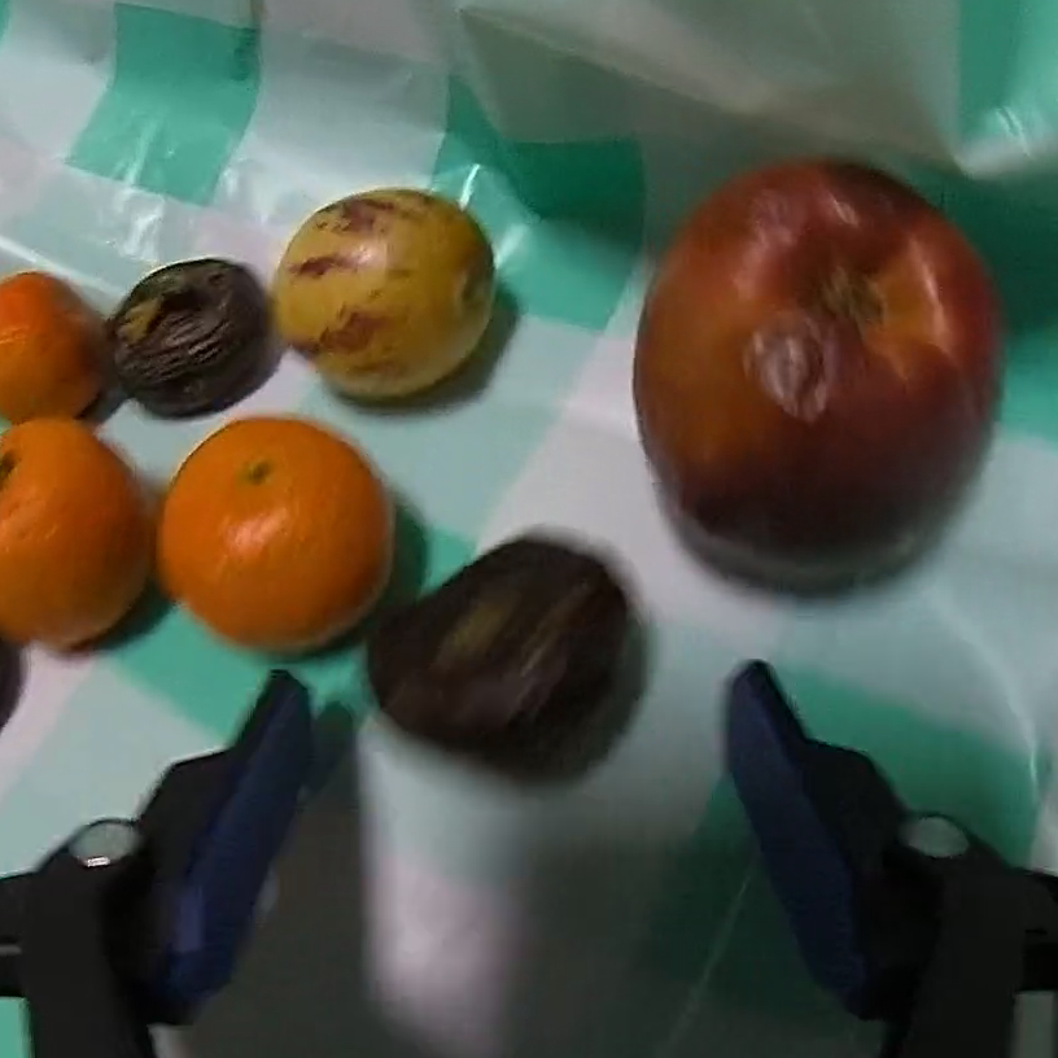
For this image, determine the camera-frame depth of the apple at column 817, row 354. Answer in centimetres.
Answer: 10.1 cm
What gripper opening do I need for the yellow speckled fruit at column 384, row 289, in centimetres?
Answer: 4.5 cm
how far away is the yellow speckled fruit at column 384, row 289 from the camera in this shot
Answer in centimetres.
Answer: 14.6 cm
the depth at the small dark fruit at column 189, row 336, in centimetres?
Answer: 16.7 cm
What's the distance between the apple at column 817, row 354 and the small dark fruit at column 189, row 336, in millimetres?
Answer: 134 mm
